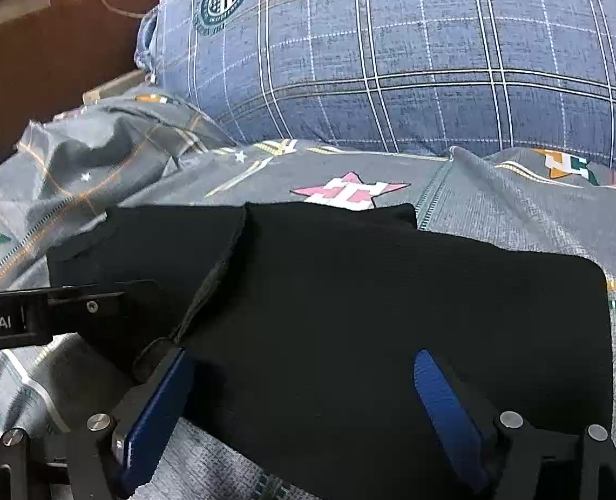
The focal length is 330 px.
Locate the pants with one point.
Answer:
(378,314)

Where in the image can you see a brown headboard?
[16, 44]

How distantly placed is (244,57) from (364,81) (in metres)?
0.20

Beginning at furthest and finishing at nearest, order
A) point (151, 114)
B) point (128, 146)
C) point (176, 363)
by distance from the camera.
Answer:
point (151, 114) > point (128, 146) > point (176, 363)

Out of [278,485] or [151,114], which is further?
[151,114]

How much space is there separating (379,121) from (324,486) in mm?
416

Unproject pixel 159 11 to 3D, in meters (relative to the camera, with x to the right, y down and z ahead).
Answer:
(-0.301, -0.501, 0.509)

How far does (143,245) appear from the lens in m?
0.21

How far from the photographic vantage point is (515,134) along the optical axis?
0.33 meters

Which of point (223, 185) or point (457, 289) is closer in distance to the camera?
point (457, 289)

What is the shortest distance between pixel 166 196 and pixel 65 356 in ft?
0.84

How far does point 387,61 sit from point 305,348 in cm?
38.2

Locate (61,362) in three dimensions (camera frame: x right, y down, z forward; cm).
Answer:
(-18.8, 8.4, 19.2)

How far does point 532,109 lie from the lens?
305mm

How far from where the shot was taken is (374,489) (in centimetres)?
9.5

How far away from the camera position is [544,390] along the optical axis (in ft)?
0.29

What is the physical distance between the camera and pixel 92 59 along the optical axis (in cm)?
54.0

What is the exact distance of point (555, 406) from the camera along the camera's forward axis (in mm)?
85

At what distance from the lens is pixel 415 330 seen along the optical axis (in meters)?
0.12
